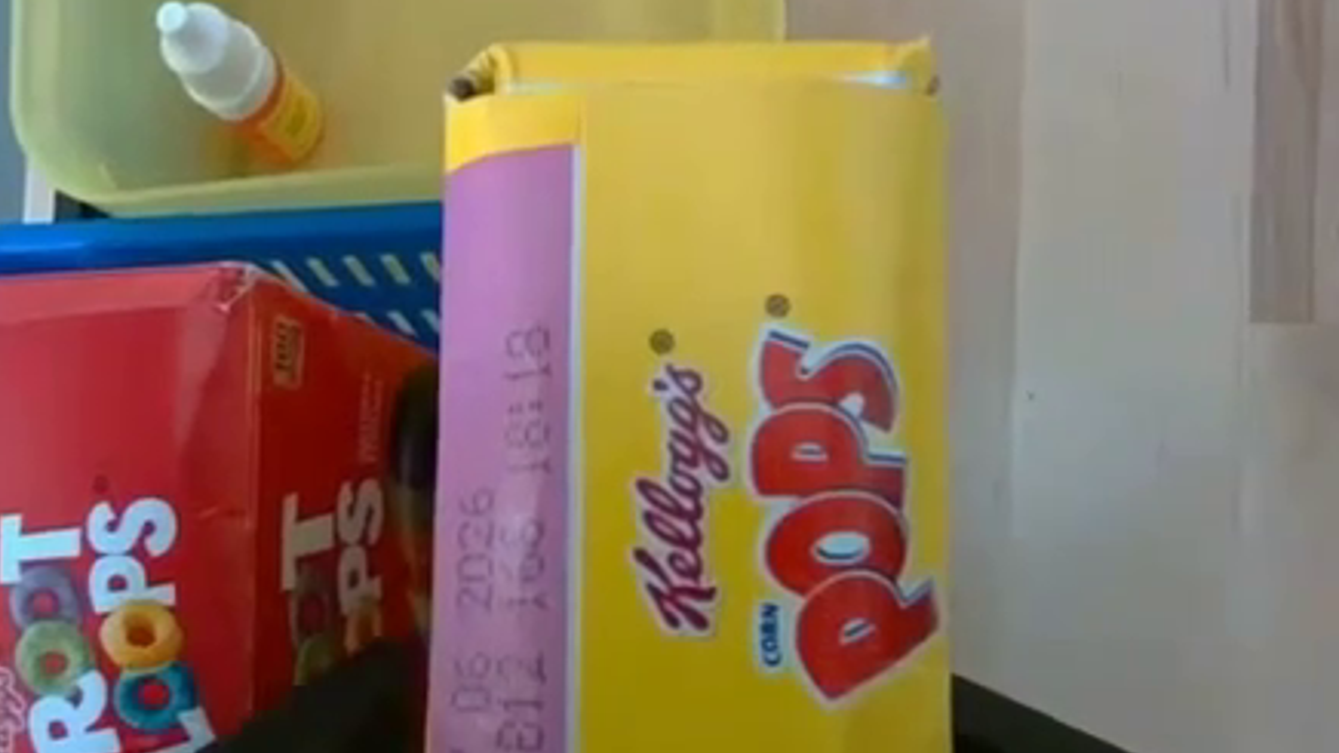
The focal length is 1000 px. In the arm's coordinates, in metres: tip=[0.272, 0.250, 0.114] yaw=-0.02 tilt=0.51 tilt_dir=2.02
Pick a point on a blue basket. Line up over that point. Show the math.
Blue basket: pixel (357, 256)
Going straight down, the gripper lands at: (638, 686)
Gap right in the image ≈ -0.050 m
Gap up in the image ≈ 0.065 m
Image right, in the arm's axes = (cos(yaw), sin(yaw)) = (cos(-0.02), sin(-0.02)) = (1.000, -0.020)
Image up, in the arm's axes = (-sin(yaw), cos(yaw)) = (0.020, 1.000)
Move = gap right × image right + gap up × image up = -0.050 × (1.000, -0.020) + 0.065 × (0.020, 1.000) = (-0.049, 0.066) m
Goal = tip + move = (0.272, 0.250) + (-0.049, 0.066) = (0.223, 0.316) m
Length of the move = √((-0.049)² + 0.066²) = 0.082 m
Already lined up (within 0.02 m)? 0.082 ≥ 0.02, so no
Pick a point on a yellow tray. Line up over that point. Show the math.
Yellow tray: pixel (376, 13)
Going straight down, the gripper lands at: (638, 686)
Gap right in the image ≈ -0.073 m
Gap up in the image ≈ 0.145 m
Image right, in the arm's axes = (cos(yaw), sin(yaw)) = (cos(-0.02), sin(-0.02)) = (1.000, -0.020)
Image up, in the arm's axes = (-sin(yaw), cos(yaw)) = (0.020, 1.000)
Move = gap right × image right + gap up × image up = -0.073 × (1.000, -0.020) + 0.145 × (0.020, 1.000) = (-0.070, 0.146) m
Goal = tip + move = (0.272, 0.250) + (-0.070, 0.146) = (0.202, 0.396) m
Length of the move = √((-0.070)² + 0.146²) = 0.162 m
Already lined up (within 0.02 m)? 0.162 ≥ 0.02, so no
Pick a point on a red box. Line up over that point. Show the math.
Red box: pixel (173, 422)
Going straight down, the gripper lands at: (638, 686)
Gap right in the image ≈ -0.036 m
Gap up in the image ≈ 0.024 m
Image right, in the arm's axes = (cos(yaw), sin(yaw)) = (cos(-0.02), sin(-0.02)) = (1.000, -0.020)
Image up, in the arm's axes = (-sin(yaw), cos(yaw)) = (0.020, 1.000)
Move = gap right × image right + gap up × image up = -0.036 × (1.000, -0.020) + 0.024 × (0.020, 1.000) = (-0.036, 0.025) m
Goal = tip + move = (0.272, 0.250) + (-0.036, 0.025) = (0.236, 0.275) m
Length of the move = √((-0.036)² + 0.025²) = 0.044 m
Already lined up (within 0.02 m)? 0.044 ≥ 0.02, so no
